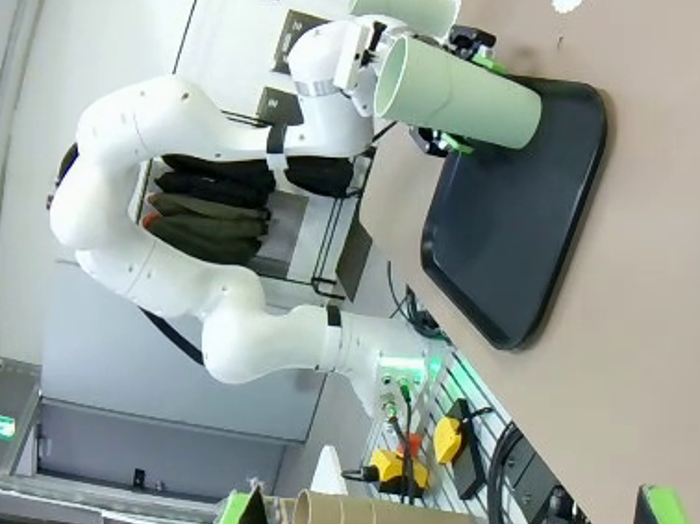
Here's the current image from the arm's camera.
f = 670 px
How long is the cardboard tube at pixel (428, 87)?
(1) 12cm
(2) 17cm
(2) 17cm
